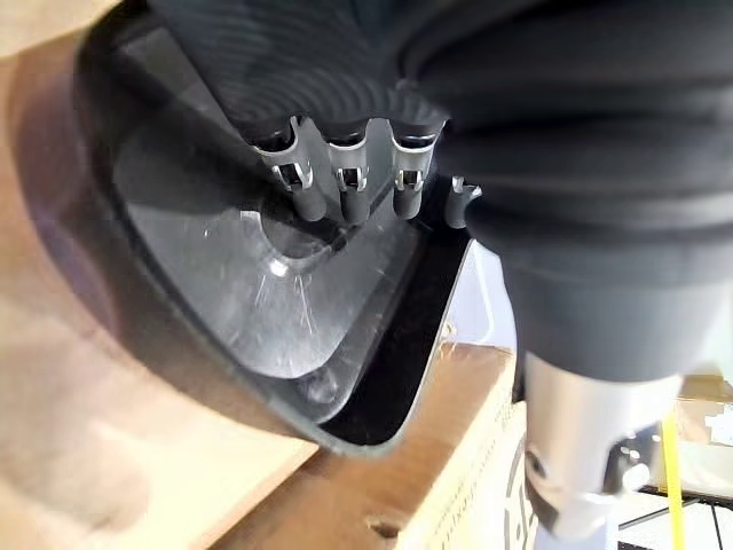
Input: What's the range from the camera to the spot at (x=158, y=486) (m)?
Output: 0.092 meters
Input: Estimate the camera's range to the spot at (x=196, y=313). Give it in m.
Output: 0.085 meters
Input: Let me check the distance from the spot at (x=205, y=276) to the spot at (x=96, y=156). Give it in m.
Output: 0.035 meters
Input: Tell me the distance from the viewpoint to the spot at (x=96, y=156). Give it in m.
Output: 0.073 meters
